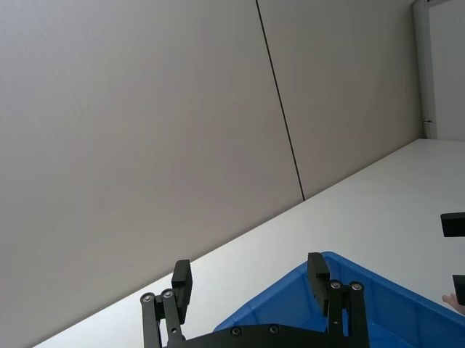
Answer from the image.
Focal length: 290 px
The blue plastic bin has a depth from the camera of 11.2 inches.
